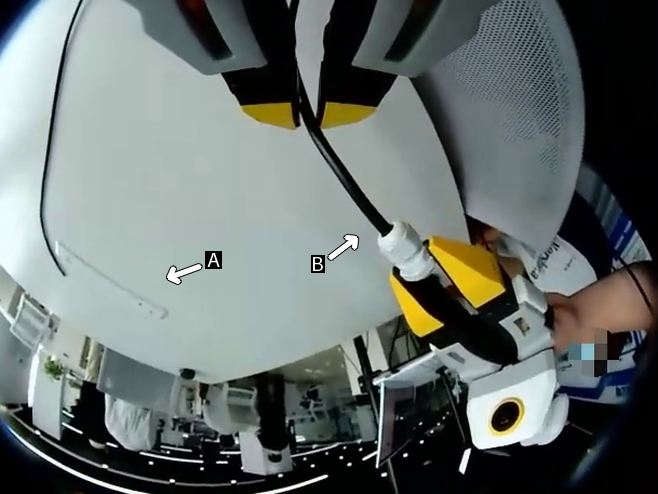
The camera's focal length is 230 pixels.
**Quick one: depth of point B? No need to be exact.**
13 inches

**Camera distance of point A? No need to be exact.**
12 inches

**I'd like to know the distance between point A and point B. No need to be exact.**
12 inches

